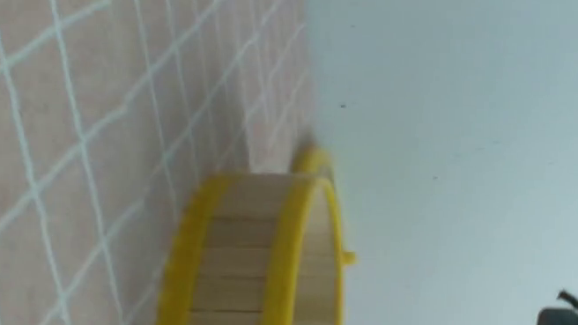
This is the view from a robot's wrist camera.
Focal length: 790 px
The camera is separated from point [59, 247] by 0.335 meters.
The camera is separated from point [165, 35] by 0.449 meters.
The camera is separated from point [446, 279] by 0.865 meters.
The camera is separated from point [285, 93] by 0.725 meters.
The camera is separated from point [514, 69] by 0.760 meters.
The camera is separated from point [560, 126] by 0.770 meters.
